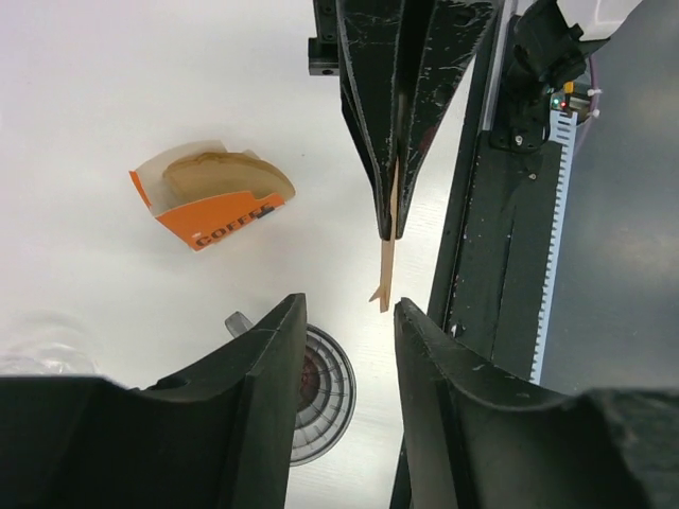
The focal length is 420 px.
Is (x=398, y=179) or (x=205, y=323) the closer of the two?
(x=398, y=179)

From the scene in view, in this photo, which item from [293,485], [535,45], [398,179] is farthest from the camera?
[293,485]

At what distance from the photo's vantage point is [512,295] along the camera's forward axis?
0.534 m

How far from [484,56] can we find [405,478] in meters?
0.571

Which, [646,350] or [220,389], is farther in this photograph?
[646,350]

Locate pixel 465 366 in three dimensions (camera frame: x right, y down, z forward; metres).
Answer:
(0.025, 0.023, 0.084)

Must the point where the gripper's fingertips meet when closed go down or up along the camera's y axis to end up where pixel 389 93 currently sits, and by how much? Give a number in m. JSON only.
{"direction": "up", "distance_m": 0.082}

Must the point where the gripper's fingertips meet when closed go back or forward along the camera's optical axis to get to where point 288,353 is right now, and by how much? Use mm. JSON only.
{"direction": "back", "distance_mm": 39}

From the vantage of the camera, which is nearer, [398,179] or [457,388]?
[457,388]

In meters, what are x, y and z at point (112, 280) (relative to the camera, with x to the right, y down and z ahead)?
(-0.287, 0.031, 0.509)

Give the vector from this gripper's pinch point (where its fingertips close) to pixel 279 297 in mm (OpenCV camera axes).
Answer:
(-83, 34, 370)

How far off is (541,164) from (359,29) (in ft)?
1.624

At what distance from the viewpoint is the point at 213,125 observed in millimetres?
542

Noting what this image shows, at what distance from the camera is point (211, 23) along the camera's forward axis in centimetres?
56.0

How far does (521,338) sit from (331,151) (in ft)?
1.133

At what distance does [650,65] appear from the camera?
1.941ft

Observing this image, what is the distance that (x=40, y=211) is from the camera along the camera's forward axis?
51.5 centimetres

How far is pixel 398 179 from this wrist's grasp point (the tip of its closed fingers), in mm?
72

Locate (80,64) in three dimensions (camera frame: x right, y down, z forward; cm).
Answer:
(-35.0, -25.3, 54.2)

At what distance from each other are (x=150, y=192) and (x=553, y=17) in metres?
0.447

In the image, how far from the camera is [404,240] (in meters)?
0.539

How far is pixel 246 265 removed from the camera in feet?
1.712

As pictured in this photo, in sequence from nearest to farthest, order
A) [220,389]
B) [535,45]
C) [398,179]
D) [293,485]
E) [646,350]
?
[220,389] < [398,179] < [535,45] < [293,485] < [646,350]

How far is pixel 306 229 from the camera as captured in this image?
0.532m

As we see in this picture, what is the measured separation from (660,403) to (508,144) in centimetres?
58.0

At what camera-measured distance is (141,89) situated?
0.543 meters

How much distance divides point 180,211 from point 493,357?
407 mm
